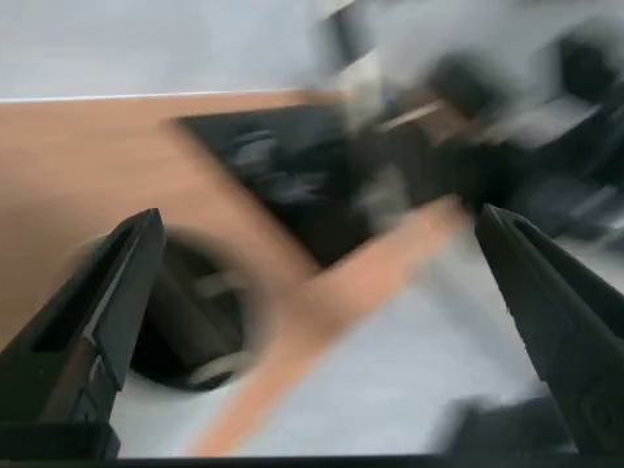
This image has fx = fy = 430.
I'd like the distance from the camera to the blurred holder seen at (x=182, y=325). Measure in centimeters. Answer: I'd say 29.1cm.
From the camera, how far is the point at (x=260, y=222)? Measure in centimeters. Answer: It's about 57.9cm away.
Is distance camera to the point at (x=59, y=104) smaller than 100cm? (yes/no) Answer: yes
